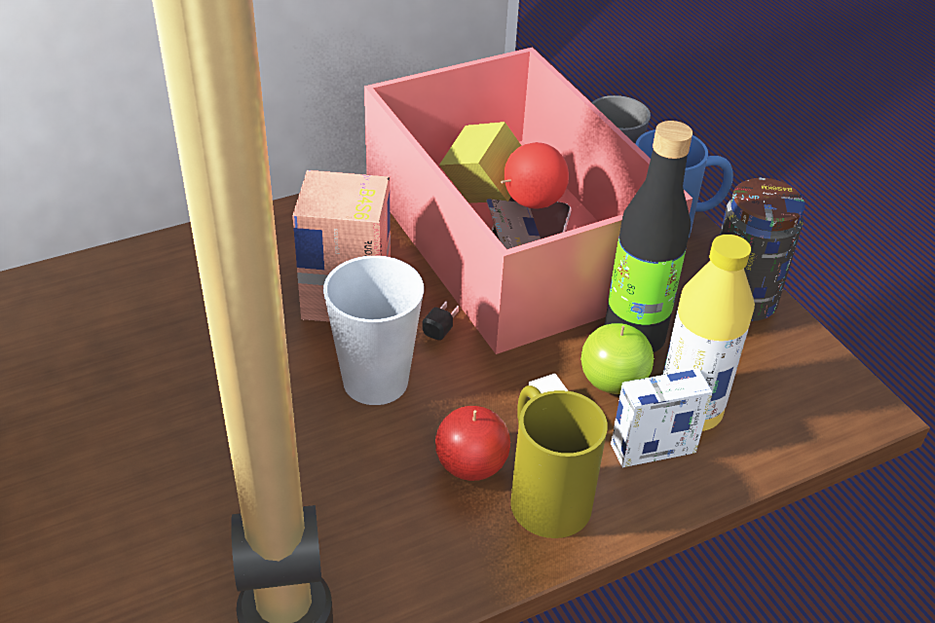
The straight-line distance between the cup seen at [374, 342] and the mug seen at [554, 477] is 19.3 centimeters.
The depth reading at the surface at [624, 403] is 92.9 centimeters.
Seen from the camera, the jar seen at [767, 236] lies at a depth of 102.4 centimeters.
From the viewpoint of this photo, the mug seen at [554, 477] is 85.2 centimeters away.
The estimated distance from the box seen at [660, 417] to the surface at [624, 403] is 3.1 centimeters.
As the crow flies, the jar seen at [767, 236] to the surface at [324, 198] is 40.2 centimeters.
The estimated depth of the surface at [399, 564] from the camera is 88.0 centimeters.
